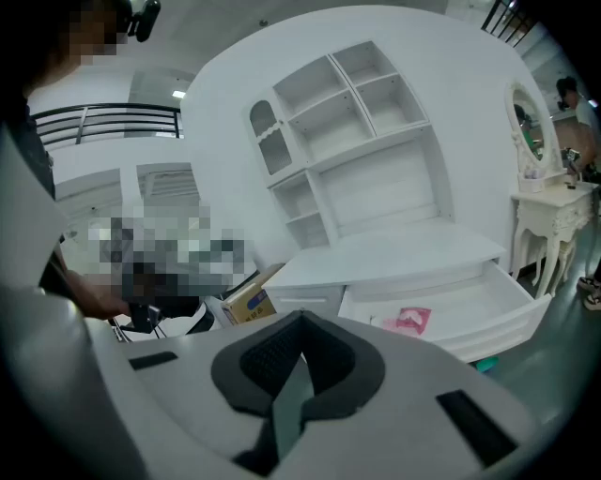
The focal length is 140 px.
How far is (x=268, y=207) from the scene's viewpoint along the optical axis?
1262 millimetres

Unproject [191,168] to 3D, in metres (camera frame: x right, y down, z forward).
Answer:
(-1.720, -1.135, 1.747)

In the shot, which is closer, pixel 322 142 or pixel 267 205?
pixel 322 142

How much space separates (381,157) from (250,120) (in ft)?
3.00

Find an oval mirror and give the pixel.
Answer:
(530, 130)

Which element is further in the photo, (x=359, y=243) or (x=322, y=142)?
(x=322, y=142)

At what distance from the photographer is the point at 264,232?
1.38 metres

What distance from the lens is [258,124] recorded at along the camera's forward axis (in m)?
0.78

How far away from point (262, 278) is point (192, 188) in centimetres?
284.2

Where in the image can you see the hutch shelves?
[356,103]

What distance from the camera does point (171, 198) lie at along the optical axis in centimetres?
224.6

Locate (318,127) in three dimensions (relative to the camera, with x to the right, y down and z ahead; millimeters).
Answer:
(124, -800, 847)

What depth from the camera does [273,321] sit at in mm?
93

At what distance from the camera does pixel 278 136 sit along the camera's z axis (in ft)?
2.46

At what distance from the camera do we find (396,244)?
0.59 m

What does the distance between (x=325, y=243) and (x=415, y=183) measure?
2.401 ft

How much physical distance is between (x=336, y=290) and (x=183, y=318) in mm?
894

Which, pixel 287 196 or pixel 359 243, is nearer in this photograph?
pixel 359 243

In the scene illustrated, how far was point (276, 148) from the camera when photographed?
0.78m
